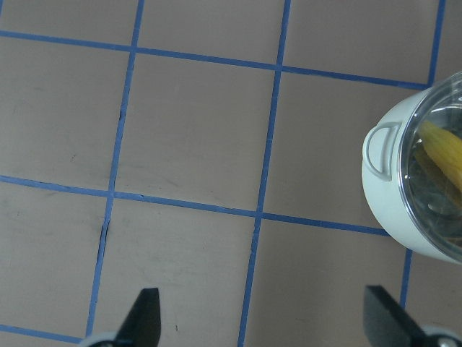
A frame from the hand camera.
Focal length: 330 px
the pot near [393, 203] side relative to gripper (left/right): Right.
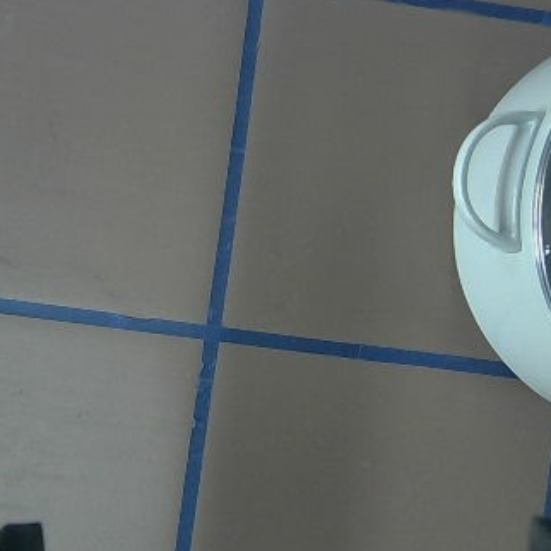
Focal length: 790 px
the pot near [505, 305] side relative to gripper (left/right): Right.
